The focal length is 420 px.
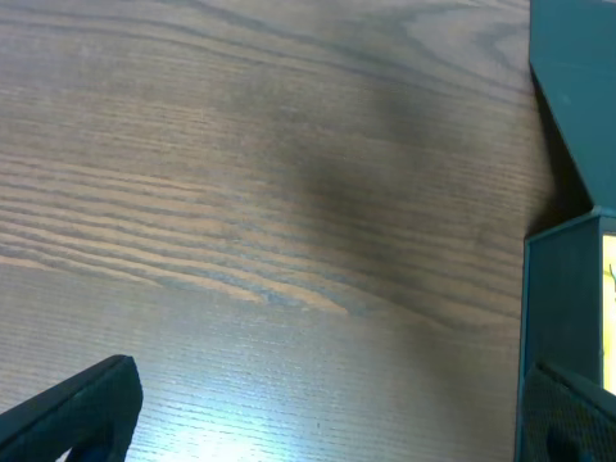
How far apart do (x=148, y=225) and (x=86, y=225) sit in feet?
0.147

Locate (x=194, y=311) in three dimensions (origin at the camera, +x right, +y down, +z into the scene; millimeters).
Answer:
(-81, 57, 301)

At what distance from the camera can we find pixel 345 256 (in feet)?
1.027

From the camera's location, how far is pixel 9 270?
30.5 centimetres

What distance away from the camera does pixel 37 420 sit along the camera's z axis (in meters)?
0.066

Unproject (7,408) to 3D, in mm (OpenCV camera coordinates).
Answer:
(-200, 118, 284)

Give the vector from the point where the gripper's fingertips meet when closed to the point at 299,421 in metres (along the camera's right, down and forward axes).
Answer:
(-0.009, 0.097, 0.191)

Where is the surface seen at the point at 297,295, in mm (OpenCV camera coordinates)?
(-8, 47, 306)

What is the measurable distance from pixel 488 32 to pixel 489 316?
250 millimetres

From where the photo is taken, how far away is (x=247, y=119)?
337mm

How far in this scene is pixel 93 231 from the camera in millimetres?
313

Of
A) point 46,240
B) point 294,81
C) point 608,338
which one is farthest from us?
point 294,81

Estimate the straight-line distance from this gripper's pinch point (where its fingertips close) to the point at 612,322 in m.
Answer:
0.222

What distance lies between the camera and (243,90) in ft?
1.127

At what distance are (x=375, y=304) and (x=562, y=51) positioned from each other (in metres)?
0.284

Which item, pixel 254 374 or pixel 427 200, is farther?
pixel 427 200

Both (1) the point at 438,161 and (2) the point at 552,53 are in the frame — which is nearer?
(1) the point at 438,161

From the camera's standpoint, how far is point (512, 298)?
1.012ft

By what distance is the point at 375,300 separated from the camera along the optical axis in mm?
306

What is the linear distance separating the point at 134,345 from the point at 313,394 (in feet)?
0.425

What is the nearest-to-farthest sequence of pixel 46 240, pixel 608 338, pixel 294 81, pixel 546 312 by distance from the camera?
pixel 608 338
pixel 546 312
pixel 46 240
pixel 294 81

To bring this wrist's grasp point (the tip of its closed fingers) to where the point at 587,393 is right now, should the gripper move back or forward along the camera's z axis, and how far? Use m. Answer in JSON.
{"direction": "back", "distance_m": 0.023}

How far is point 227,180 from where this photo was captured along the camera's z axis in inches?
12.79

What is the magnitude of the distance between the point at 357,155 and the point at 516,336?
0.183 meters

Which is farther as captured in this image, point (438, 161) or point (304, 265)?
point (438, 161)

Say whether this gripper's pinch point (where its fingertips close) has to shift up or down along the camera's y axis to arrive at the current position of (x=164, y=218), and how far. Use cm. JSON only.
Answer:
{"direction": "up", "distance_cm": 4.3}
